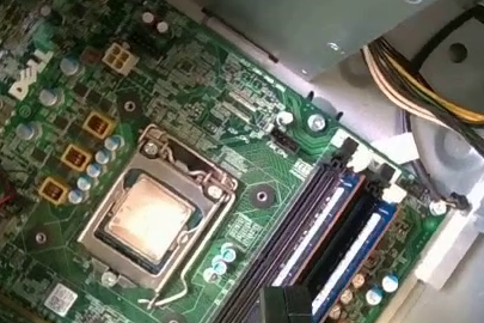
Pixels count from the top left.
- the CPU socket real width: 0.051 m
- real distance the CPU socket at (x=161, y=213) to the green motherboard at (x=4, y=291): 0.085 m
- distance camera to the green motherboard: 0.223 m
